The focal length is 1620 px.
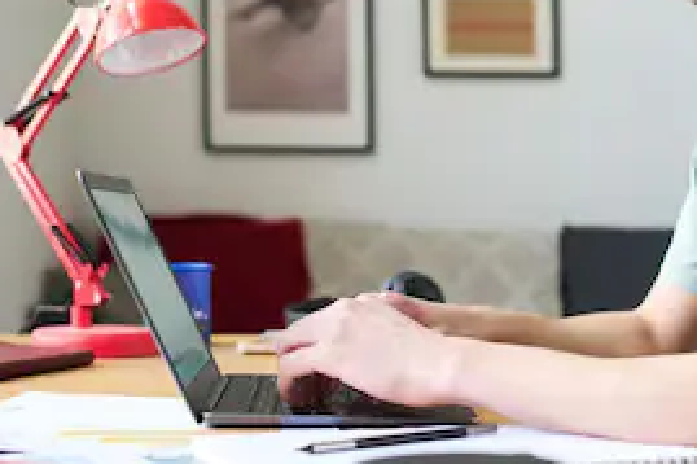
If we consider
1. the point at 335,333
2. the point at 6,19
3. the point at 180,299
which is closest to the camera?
the point at 335,333

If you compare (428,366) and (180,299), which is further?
(180,299)

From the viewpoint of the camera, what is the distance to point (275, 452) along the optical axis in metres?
1.11

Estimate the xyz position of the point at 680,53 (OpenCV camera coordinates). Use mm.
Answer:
(970, -521, 4674)

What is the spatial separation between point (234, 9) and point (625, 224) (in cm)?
129

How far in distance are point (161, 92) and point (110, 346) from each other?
2834mm

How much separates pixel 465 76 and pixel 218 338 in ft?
8.38

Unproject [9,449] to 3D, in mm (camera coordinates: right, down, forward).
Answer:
(-236, 151, 1161)

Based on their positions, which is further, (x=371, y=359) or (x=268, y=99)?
(x=268, y=99)

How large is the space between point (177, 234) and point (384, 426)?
326 centimetres

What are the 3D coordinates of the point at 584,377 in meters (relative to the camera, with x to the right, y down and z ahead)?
(0.17, 0.10, 1.14)

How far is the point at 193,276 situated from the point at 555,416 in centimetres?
92

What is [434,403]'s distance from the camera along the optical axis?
1.21 meters

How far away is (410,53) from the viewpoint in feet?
15.3

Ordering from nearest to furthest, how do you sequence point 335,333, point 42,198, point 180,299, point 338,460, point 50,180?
point 338,460 → point 335,333 → point 180,299 → point 42,198 → point 50,180

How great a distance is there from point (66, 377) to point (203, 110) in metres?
3.00

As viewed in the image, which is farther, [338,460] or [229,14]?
[229,14]

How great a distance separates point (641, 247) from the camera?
14.5ft

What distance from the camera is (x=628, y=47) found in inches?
184

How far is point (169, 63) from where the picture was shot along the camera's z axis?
6.50 ft

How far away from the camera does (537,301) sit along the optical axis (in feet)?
14.6

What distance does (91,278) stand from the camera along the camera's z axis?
6.72 feet

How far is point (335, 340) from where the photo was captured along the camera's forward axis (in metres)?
1.28
